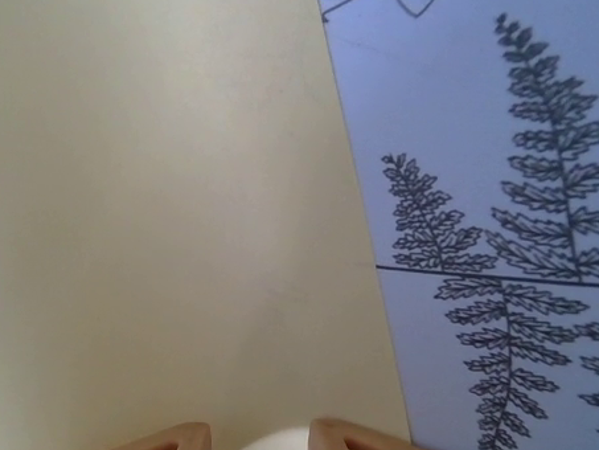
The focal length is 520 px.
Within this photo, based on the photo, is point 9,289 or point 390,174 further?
point 9,289

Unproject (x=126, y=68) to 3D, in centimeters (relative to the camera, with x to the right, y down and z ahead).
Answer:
(-2.9, -2.6, 8.7)

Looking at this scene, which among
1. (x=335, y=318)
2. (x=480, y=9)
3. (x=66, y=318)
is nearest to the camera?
(x=480, y=9)

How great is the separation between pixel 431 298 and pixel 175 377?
5.6cm

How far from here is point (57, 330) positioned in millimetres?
110

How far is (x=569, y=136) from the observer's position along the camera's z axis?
5.5 cm

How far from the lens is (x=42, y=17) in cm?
9.0

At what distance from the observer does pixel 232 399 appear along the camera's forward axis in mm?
97

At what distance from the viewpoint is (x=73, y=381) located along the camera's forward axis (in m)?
0.113

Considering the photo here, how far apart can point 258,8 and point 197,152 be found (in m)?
0.024

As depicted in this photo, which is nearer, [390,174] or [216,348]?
[390,174]

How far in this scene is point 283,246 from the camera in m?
0.083

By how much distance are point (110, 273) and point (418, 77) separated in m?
0.069

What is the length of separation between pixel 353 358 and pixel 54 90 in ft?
0.233

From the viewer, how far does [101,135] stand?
0.303ft

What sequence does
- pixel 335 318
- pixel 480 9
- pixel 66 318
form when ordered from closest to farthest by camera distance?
1. pixel 480 9
2. pixel 335 318
3. pixel 66 318

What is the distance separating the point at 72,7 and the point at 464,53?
2.60 inches

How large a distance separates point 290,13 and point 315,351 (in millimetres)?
51

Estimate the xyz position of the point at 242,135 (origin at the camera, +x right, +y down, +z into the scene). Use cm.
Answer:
(-0.9, -1.4, 8.0)

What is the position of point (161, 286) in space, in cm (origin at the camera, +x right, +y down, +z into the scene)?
(-2.6, 1.2, 9.7)

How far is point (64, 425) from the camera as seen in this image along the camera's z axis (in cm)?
11.8

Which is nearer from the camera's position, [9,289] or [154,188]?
[154,188]

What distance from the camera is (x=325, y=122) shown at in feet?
0.237
